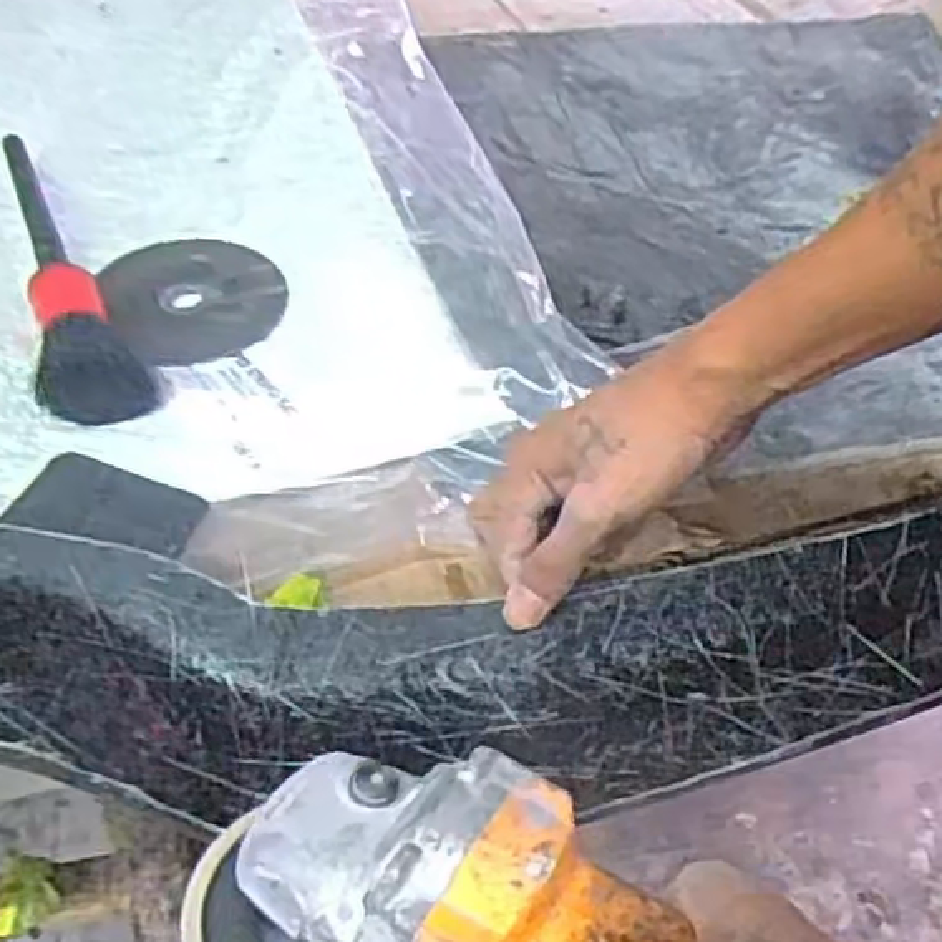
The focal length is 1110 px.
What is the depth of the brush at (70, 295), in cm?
56.2
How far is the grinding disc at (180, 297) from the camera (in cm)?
57.9
